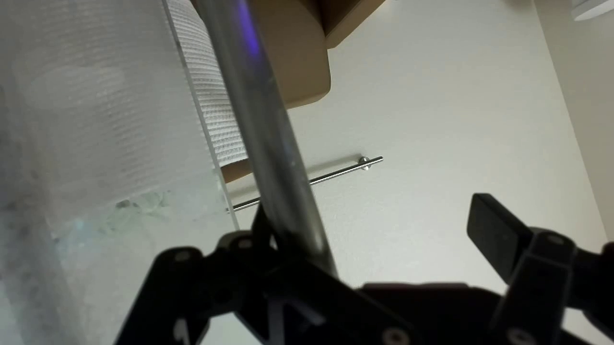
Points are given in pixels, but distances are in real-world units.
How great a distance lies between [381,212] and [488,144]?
0.580m

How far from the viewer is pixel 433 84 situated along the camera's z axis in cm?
138.5

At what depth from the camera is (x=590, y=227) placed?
1.678m

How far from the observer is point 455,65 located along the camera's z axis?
143.4 cm

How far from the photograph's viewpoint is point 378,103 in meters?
1.291

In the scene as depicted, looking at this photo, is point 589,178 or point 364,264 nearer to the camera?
point 364,264

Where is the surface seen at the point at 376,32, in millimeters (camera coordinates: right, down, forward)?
(253, -529, 1317)

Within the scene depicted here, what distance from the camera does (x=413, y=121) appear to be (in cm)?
133.8

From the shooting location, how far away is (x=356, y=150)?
124.7 cm

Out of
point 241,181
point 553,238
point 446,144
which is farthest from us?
point 446,144

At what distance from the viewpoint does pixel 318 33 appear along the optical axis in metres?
1.004

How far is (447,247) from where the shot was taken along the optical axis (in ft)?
4.437

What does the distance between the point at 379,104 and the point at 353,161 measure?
243 mm

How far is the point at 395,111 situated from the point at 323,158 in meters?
0.352

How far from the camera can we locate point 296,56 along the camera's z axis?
3.216 feet

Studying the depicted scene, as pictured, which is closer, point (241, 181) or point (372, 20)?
point (241, 181)

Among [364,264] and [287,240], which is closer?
[287,240]

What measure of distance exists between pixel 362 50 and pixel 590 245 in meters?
1.452

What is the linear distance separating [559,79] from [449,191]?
86.0 centimetres

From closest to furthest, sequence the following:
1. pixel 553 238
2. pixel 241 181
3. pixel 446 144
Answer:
pixel 553 238 → pixel 241 181 → pixel 446 144

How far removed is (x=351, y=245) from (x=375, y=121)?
0.454 metres

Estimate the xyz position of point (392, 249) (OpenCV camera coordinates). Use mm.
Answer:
(302, 278, 1274)

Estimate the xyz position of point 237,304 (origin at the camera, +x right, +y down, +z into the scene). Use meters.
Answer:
(-0.024, 0.044, 0.116)
